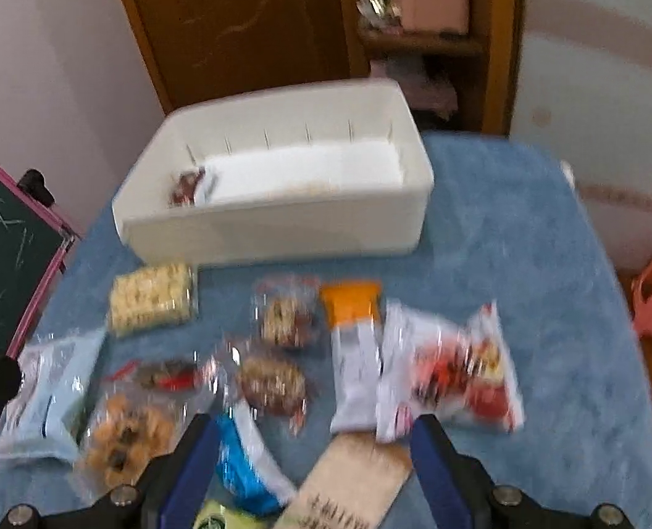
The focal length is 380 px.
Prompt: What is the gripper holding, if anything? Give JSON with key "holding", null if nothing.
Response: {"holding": null}

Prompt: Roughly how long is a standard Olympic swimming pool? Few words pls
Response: 50 metres

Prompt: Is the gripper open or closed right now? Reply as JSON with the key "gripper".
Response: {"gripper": "open"}

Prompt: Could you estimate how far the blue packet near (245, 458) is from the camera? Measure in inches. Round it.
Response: 9 inches

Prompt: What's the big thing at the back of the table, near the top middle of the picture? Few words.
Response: White plastic bin

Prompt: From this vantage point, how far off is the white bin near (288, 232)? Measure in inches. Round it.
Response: 14 inches

